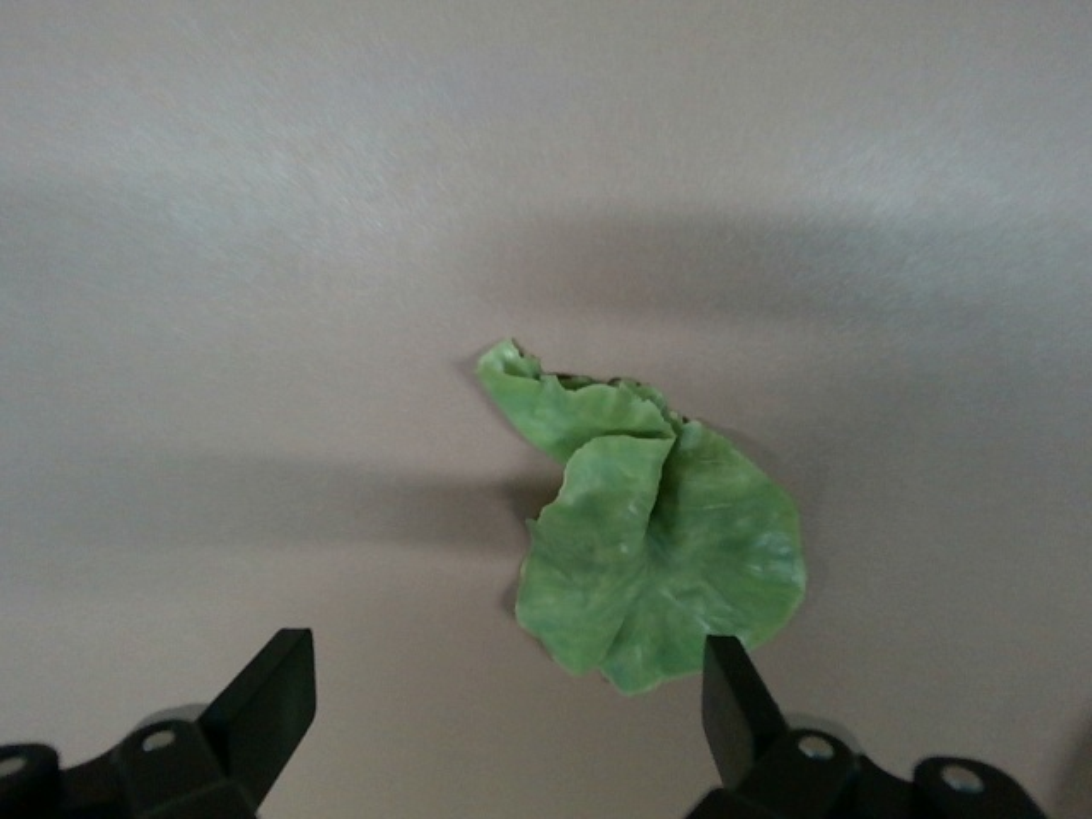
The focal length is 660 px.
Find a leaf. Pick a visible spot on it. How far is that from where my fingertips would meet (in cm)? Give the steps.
Where the fingertips would meet: pixel (509, 666), depth ≈ 16.4 cm
Leaf: pixel (666, 545), depth ≈ 24.0 cm
Ahead = object depth - fingertip depth = 24.0 - 16.4 = 7.6 cm
Right of the fingertips ≈ 5.2 cm
Down from the fingertips ≈ -1.6 cm
Total distance = √(ahead² + right² + down²) = √(7.6² + 5.2² + (-1.6)²) = 9.3 cm
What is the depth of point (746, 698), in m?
0.12
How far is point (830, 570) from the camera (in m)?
0.25
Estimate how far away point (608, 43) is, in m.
0.20
